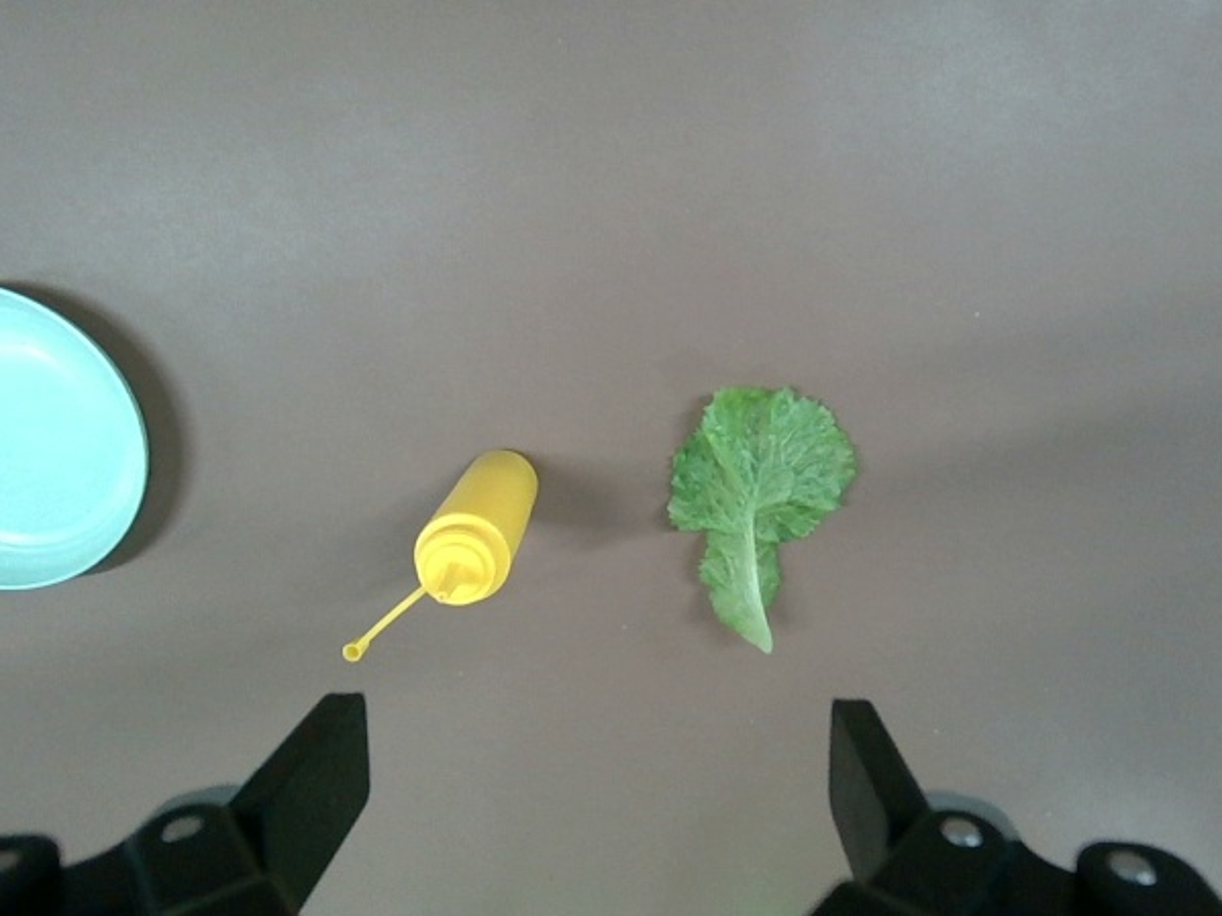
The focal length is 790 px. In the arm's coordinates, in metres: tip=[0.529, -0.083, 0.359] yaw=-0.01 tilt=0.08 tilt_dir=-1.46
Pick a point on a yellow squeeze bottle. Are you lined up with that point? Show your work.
Yellow squeeze bottle: at (464, 549)
Going straight down, the gripper lands at: (630, 412)
Gap right in the image ≈ -0.078 m
Gap up in the image ≈ -0.038 m
Image right, in the arm's axes = (cos(yaw), sin(yaw)) = (cos(-0.01), sin(-0.01)) = (1.000, -0.010)
Image up, in the arm's axes = (-sin(yaw), cos(yaw)) = (0.010, 1.000)
Move = gap right × image right + gap up × image up = -0.078 × (1.000, -0.010) + (-0.038) × (0.010, 1.000) = (-0.078, -0.037) m
Goal = tip + move = (0.529, -0.083) + (-0.078, -0.037) = (0.451, -0.120) m
Distance to move = √((-0.078)² + (-0.037)²) = 0.086 m
Lined up (within 0.02 m)? 0.086 ≥ 0.02, so no
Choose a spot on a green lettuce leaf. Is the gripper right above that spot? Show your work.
Green lettuce leaf: at (764, 468)
Going straight down, the gripper lands at: (630, 412)
Gap right in the image ≈ 0.085 m
Gap up in the image ≈ -0.034 m
Image right, in the arm's axes = (cos(yaw), sin(yaw)) = (cos(-0.01), sin(-0.01)) = (1.000, -0.010)
Image up, in the arm's axes = (-sin(yaw), cos(yaw)) = (0.010, 1.000)
Move = gap right × image right + gap up × image up = 0.085 × (1.000, -0.010) + (-0.034) × (0.010, 1.000) = (0.085, -0.035) m
Goal = tip + move = (0.529, -0.083) + (0.085, -0.035) = (0.614, -0.118) m
Distance to move = √(0.085² + (-0.035)²) = 0.092 m
Lined up (within 0.02 m)? 0.092 ≥ 0.02, so no
